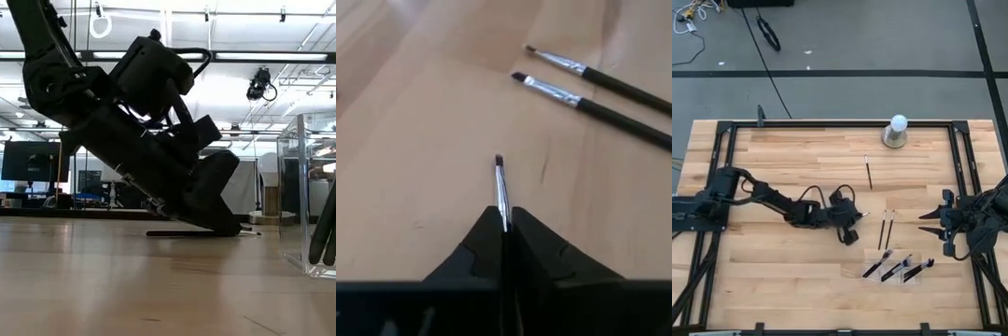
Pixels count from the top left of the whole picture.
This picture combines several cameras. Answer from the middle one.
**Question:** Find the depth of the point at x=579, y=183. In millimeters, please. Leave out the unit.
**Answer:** 123

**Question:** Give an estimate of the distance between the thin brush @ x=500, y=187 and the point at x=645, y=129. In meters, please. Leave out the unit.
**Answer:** 0.072

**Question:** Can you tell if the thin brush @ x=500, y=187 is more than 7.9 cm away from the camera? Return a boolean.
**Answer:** true

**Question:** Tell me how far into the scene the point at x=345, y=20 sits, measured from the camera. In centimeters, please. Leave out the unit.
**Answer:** 16.4

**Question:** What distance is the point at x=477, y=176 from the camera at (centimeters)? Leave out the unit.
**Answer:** 11.8

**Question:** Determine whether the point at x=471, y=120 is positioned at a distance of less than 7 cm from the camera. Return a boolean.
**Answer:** false

